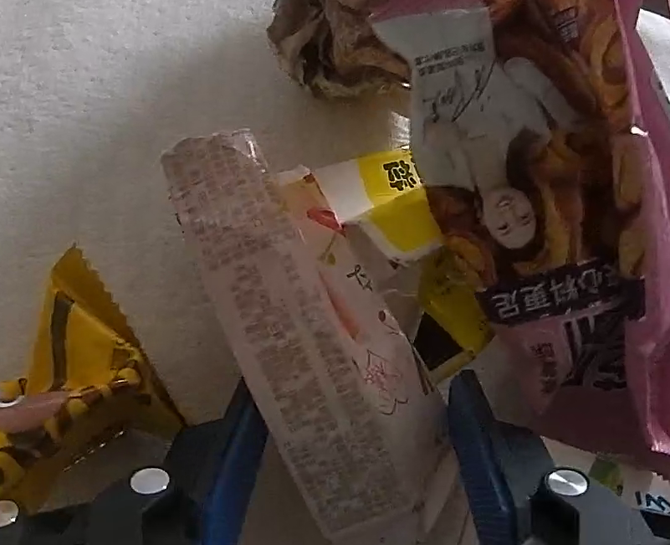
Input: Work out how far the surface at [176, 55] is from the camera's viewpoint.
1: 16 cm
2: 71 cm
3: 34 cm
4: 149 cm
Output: 1: 16 cm
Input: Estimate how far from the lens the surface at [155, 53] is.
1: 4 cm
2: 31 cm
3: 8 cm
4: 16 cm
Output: 4: 16 cm
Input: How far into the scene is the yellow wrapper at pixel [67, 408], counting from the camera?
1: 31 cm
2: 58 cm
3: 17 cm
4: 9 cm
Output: 4: 9 cm
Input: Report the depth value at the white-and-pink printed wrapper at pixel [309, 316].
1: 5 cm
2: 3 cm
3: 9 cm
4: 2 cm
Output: 3: 9 cm
